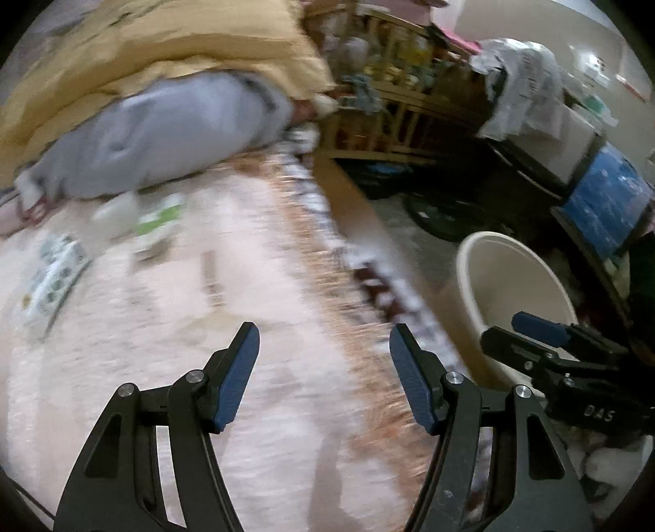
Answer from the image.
Question: What's the range from the camera to point (x=349, y=52)?
(A) 45.2 inches
(B) 22.7 inches
Answer: B

Question: Can you see whether point (x=437, y=395) or point (x=260, y=159) is farther from the camera?
(A) point (x=260, y=159)
(B) point (x=437, y=395)
Answer: A

Question: Is point (x=468, y=87) nearer to the point the photo was taken from than point (x=162, y=335)?
(A) No
(B) Yes
Answer: A

Question: Judge whether point (x=220, y=166) lies more than 5 inches away from the camera.
(A) No
(B) Yes
Answer: B

Question: How far is point (x=452, y=125) from me, looking through this camera?
(A) 17.4 inches
(B) 37.1 inches
Answer: B

